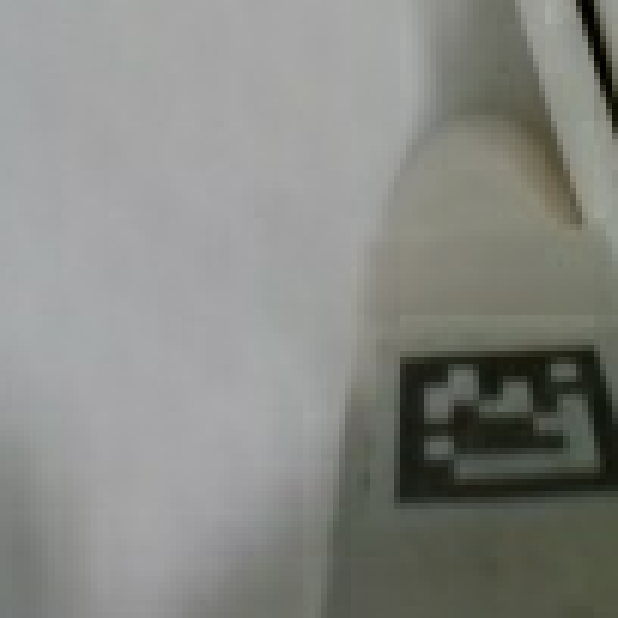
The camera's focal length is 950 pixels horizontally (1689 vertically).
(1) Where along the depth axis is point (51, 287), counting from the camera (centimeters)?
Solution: 16.3 cm.
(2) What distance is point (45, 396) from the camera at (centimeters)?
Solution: The depth is 16.7 cm.
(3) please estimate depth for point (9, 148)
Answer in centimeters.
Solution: Its depth is about 16.0 cm.
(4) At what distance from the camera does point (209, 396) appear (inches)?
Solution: Its depth is about 6.4 in.
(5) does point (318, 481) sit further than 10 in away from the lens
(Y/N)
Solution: N
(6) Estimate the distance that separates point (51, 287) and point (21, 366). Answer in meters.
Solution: Around 0.010 m.
